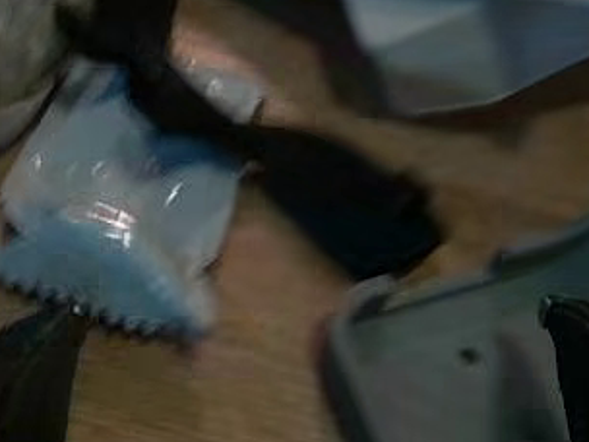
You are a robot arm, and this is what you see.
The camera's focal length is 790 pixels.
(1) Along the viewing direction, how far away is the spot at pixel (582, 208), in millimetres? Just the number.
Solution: 151
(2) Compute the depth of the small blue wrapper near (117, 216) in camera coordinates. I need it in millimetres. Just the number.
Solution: 126
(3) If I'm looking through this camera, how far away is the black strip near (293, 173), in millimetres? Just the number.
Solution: 136
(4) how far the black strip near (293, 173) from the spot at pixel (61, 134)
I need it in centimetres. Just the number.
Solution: 4.1
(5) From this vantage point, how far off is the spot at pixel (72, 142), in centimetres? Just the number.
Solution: 13.4
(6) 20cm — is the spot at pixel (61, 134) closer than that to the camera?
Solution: yes
